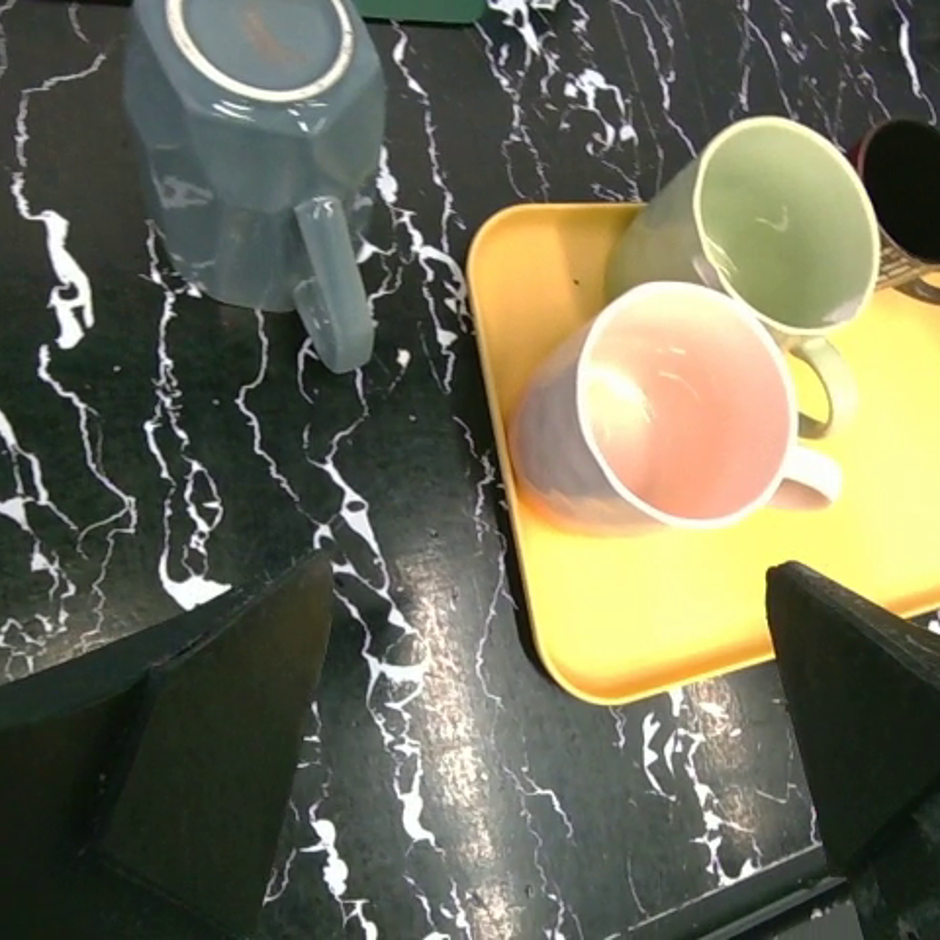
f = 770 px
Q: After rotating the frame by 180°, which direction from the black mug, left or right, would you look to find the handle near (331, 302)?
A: right
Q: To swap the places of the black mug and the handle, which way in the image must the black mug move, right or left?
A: left
